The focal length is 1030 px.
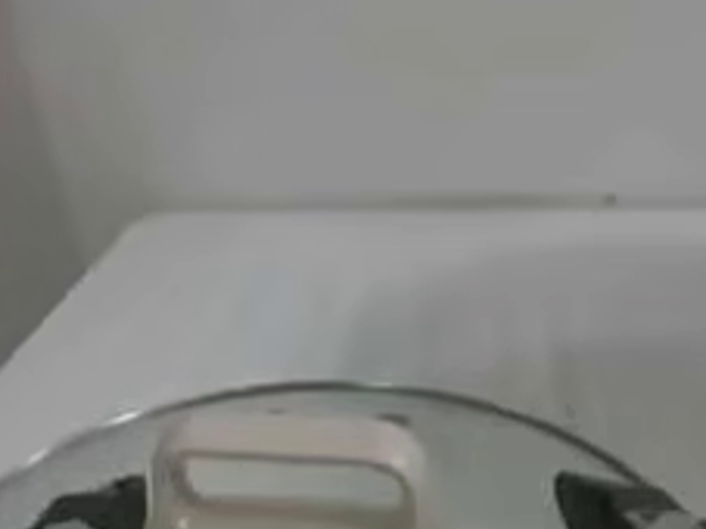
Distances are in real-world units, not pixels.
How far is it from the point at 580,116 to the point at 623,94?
0.097 feet

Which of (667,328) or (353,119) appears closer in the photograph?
(667,328)

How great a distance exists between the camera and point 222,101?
2.231ft

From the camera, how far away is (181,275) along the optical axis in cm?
60.2

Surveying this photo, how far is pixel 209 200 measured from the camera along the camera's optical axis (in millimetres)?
706

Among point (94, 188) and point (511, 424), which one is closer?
point (511, 424)

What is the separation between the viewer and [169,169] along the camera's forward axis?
70.1 cm

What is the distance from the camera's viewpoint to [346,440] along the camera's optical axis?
30.6 cm

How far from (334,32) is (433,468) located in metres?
0.344

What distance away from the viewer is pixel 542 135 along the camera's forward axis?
66.8cm

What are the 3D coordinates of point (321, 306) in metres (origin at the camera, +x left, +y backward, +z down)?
(0.018, -0.556, 0.023)

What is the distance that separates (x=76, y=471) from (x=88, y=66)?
350 mm

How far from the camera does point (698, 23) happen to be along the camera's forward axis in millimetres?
632

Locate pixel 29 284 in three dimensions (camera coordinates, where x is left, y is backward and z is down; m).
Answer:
(0.239, -0.740, 0.015)

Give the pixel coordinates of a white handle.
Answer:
(278, 486)

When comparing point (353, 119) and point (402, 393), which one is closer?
point (402, 393)

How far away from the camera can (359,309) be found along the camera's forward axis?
55.0cm

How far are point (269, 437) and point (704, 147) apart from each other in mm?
449
